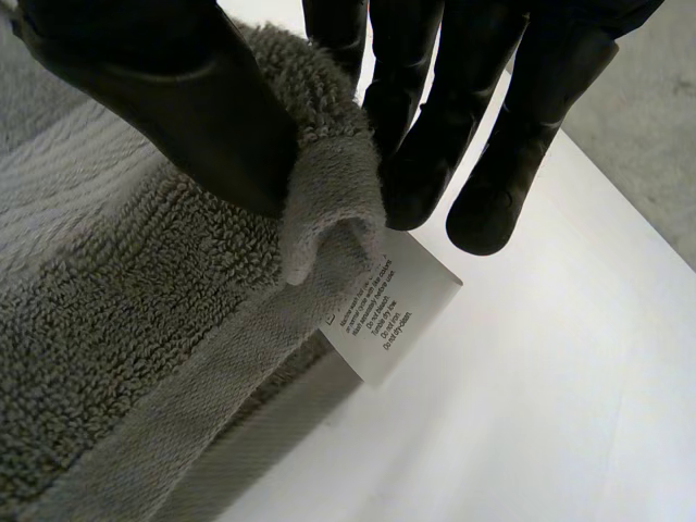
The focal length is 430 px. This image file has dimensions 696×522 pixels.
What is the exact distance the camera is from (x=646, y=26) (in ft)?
1.394

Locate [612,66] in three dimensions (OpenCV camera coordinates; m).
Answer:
(0.287, -0.204, 0.454)

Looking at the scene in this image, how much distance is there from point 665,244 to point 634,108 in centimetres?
15.7

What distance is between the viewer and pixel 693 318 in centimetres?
41.7

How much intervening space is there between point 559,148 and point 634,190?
11.0 centimetres

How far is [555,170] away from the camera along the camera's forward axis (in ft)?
1.413

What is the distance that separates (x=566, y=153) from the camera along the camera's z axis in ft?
1.535

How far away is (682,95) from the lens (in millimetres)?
430

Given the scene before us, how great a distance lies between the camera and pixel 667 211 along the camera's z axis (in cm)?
47.8

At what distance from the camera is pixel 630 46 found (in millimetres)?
438

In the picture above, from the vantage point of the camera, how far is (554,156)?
0.447 metres

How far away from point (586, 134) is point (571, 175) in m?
0.091

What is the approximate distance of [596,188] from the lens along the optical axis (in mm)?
460

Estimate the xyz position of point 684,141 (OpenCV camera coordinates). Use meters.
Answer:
(0.356, -0.121, 0.444)

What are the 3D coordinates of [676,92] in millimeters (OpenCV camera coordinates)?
(339, -167, 432)
